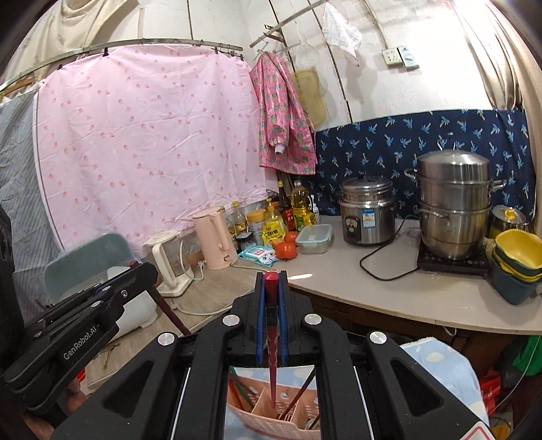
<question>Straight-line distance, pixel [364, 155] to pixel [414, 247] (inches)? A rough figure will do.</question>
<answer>20 inches</answer>
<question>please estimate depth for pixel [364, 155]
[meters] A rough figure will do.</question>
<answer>0.93 meters</answer>
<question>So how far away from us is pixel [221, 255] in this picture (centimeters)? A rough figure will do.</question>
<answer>87 centimeters</answer>
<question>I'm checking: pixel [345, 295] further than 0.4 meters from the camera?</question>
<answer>yes</answer>
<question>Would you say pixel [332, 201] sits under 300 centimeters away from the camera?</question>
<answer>yes</answer>
